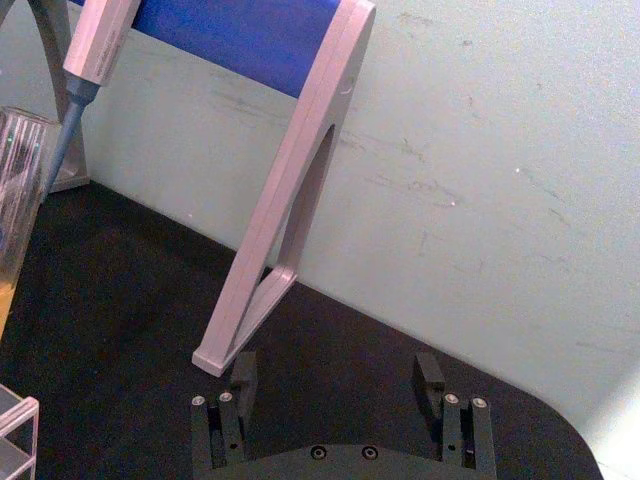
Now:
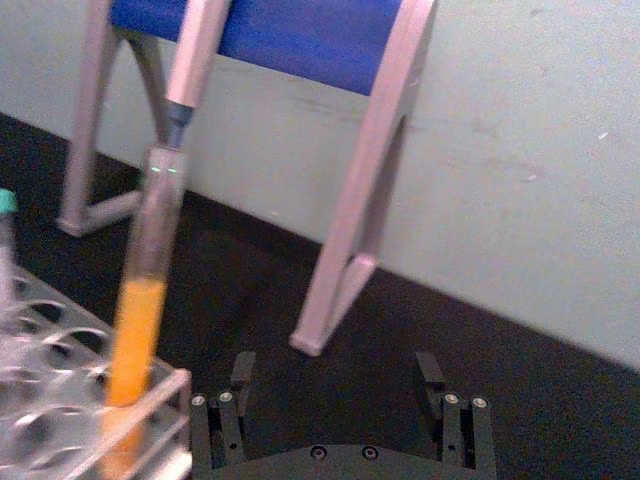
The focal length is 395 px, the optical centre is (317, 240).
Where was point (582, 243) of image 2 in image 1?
[493, 271]
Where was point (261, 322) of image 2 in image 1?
[158, 336]
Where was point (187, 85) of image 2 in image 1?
[89, 55]
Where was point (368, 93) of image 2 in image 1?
[297, 95]
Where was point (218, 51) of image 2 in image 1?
[133, 24]
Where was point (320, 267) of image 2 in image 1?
[230, 278]
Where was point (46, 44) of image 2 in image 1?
out of view
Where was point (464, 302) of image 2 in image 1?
[380, 323]
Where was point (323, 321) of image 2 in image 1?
[228, 338]
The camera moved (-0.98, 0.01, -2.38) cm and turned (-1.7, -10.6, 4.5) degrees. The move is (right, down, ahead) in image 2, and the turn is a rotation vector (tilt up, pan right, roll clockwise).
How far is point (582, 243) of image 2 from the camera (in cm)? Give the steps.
In image 1: (493, 271)
Lens distortion: small
With the camera's turn undone = (493, 271) rotated by (1.7, 10.6, -4.5) degrees = (591, 243)
Shift in x = 591 - 582 = 9 px, too small to triangulate
Depth by eye ~ 37.6 cm
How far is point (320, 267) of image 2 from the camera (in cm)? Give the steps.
In image 1: (230, 278)
Lens distortion: small
With the camera's turn undone = (230, 278) rotated by (1.7, 10.6, -4.5) degrees = (307, 269)
Shift in x = 307 - 320 = -13 px
Pixels from centre = 307 - 317 = -10 px
Depth = (focal length * move right - pixels from centre * move ahead) / shift = (395 * (-0.98) - (-10) * (-2.38)) / (-13) = (-387.1 - 23.8) / (-13) = -410.9 / (-13) = 31.6 cm
